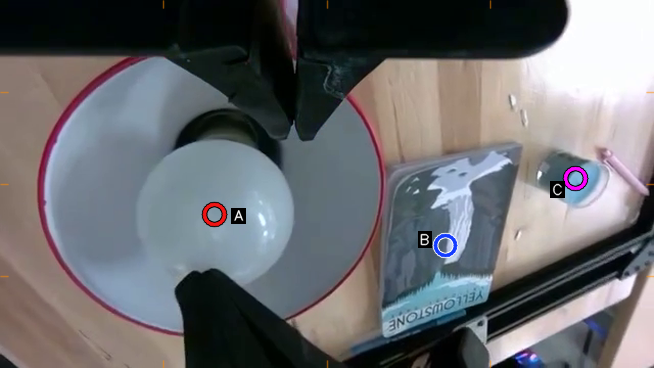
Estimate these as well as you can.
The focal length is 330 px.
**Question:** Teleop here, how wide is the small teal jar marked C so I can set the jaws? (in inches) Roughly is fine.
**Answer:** The small teal jar marked C: about 2 inches.

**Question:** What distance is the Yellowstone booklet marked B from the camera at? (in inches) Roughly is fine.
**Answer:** That's 14 inches.

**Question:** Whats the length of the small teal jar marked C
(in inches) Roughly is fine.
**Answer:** Probably 3 inches.

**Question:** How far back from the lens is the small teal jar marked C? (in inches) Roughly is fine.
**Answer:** 13 inches, roughly.

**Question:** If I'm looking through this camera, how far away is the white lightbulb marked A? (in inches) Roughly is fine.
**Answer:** It's about 5 inches away.

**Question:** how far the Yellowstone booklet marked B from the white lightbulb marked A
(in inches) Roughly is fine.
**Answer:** About 12 inches apart.

